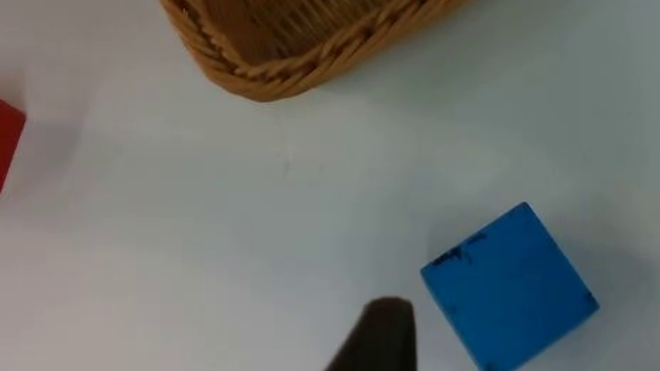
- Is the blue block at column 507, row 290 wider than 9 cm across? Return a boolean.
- False
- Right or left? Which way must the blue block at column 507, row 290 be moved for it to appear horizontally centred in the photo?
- Left
